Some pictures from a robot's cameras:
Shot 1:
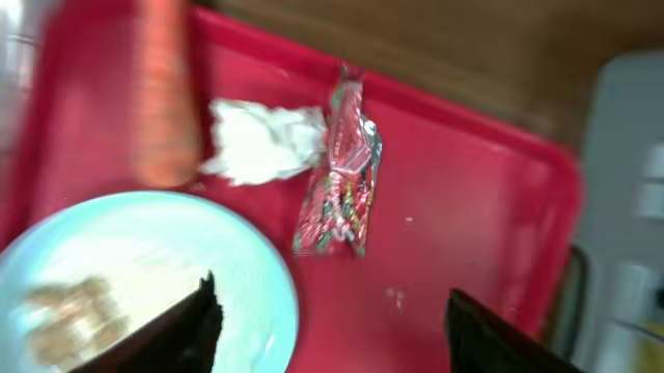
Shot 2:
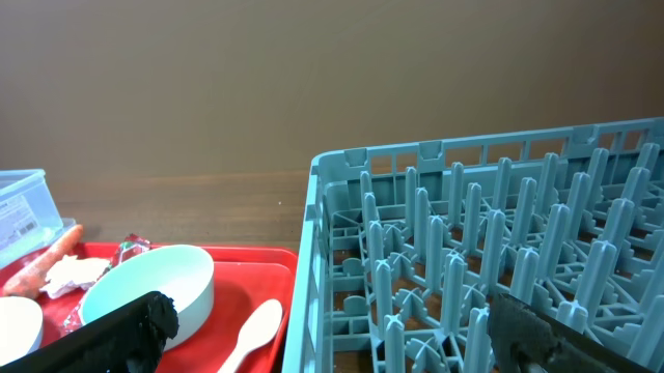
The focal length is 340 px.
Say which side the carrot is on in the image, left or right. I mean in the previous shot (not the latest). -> left
